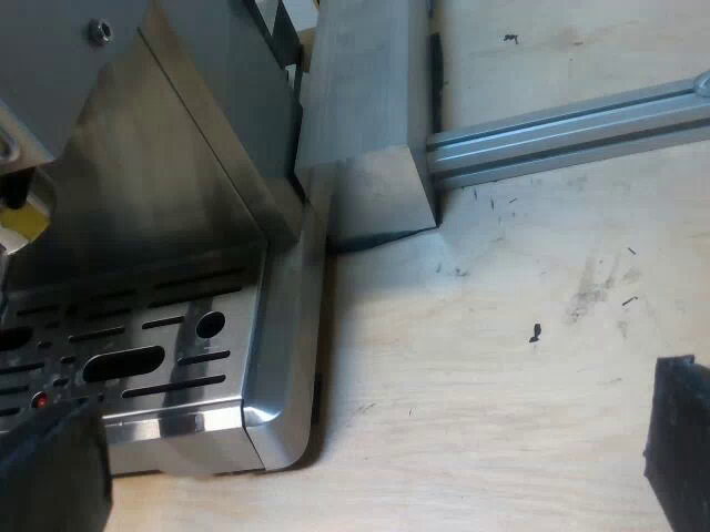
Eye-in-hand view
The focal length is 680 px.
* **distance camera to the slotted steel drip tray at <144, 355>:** 41.2 centimetres
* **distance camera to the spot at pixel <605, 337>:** 38.4 centimetres
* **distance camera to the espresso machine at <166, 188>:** 40.4 centimetres
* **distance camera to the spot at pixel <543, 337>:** 39.6 centimetres
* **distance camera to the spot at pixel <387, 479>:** 37.3 centimetres
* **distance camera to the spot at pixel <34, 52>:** 23.7 centimetres
